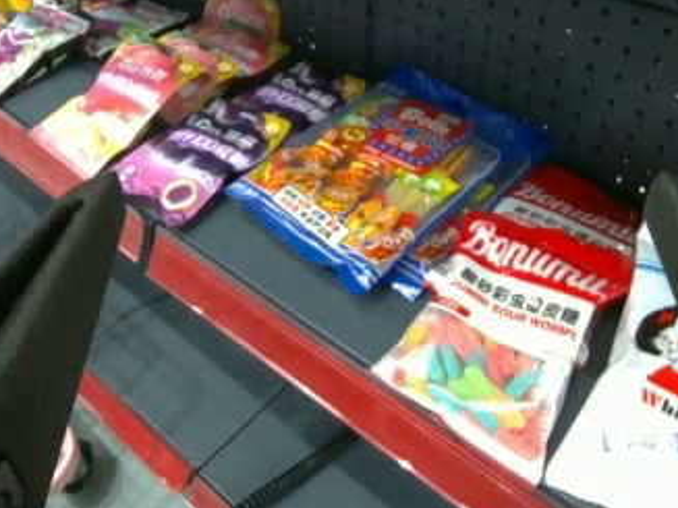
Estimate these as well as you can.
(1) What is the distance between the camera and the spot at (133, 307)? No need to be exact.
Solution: 101 cm
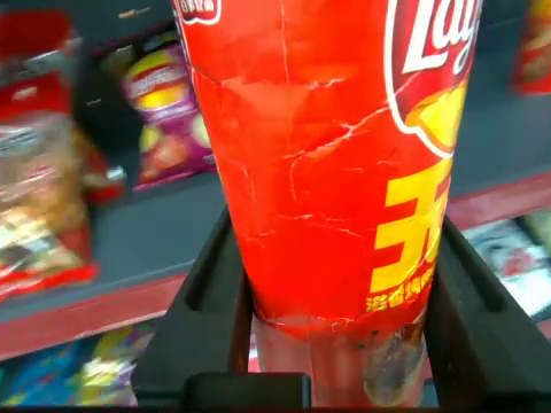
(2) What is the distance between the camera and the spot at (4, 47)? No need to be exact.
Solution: 49 cm
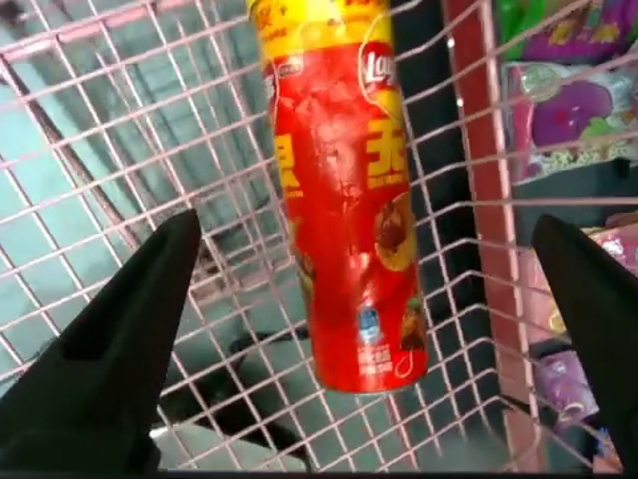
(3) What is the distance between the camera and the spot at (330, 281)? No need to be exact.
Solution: 20 cm
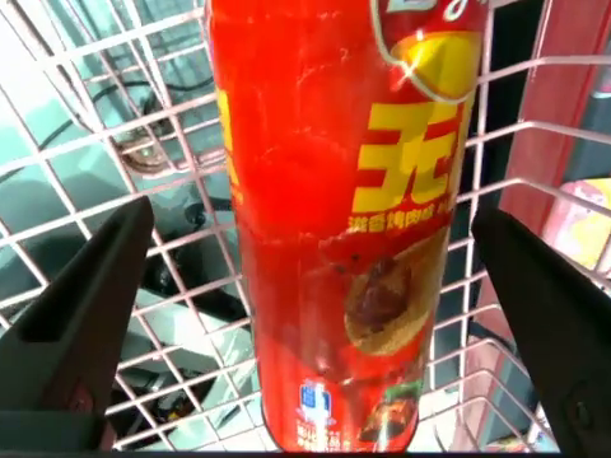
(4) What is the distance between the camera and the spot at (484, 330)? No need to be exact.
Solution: 44 cm
